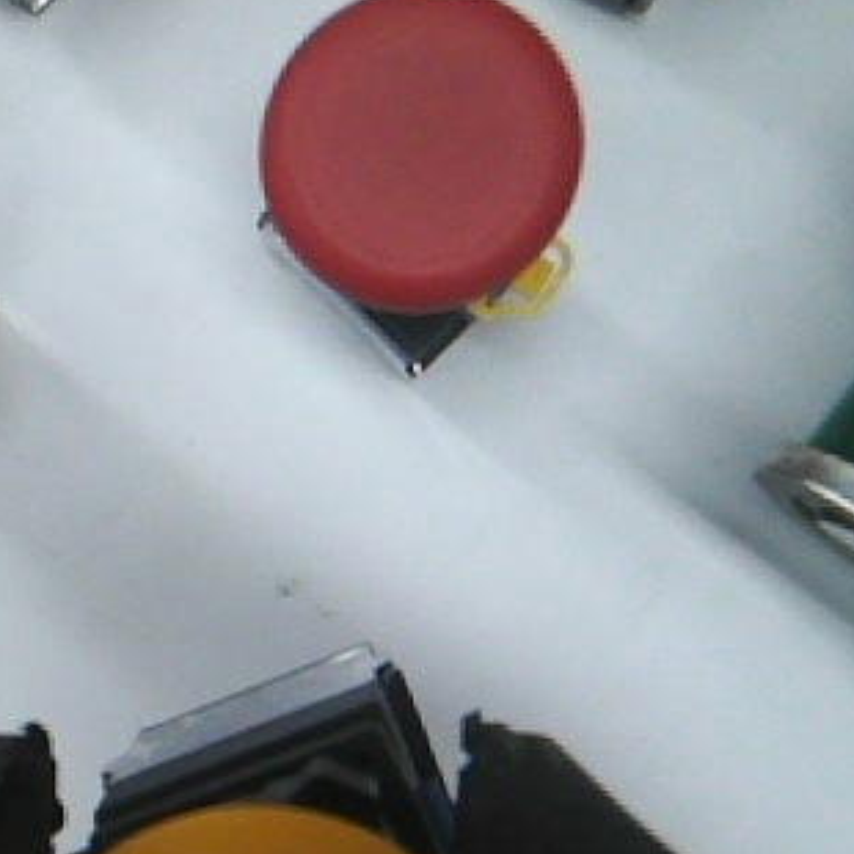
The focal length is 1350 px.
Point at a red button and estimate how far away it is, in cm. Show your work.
Pixel: (425, 117)
Edge pixels: (263, 150), (582, 150)
Apparent size = 582 − 263 = 319 px
Physical size ≈ 3.8 cm
Distance from the camera = focal length × physical size / apparent size = 1350 × 3.8 / 319 = 16.1 cm
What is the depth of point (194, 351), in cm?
23.8
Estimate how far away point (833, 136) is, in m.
0.230
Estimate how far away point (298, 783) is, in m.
0.130
